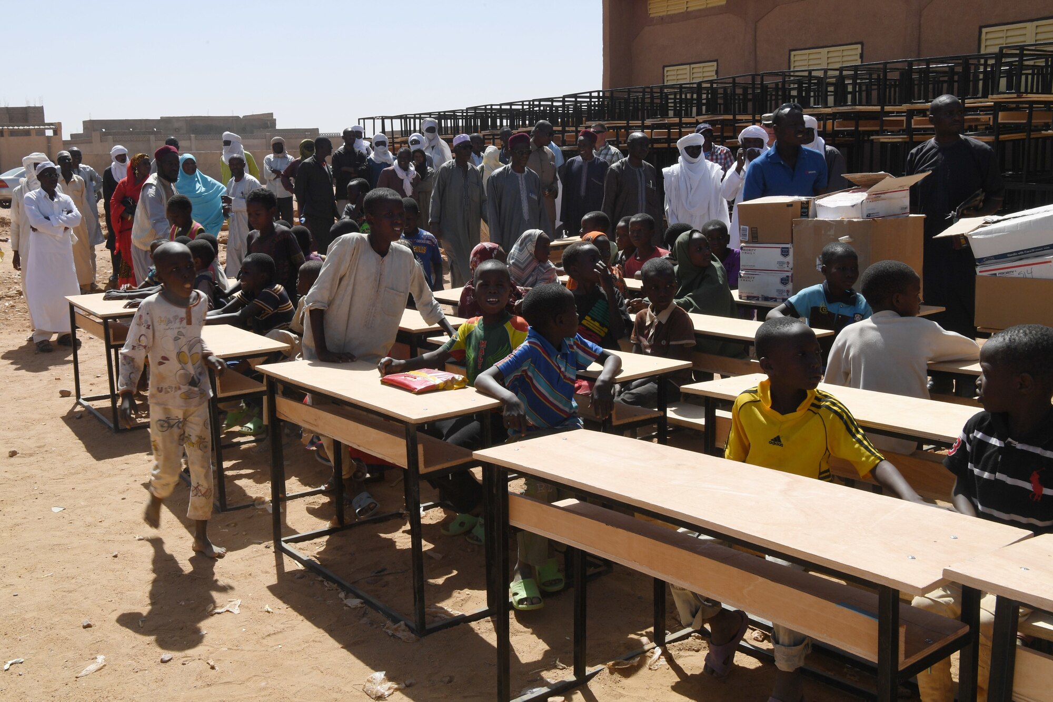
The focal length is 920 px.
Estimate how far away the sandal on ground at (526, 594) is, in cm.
377.9
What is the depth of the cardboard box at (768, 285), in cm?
578.1
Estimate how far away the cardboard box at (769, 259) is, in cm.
577.0
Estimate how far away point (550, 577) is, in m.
3.93
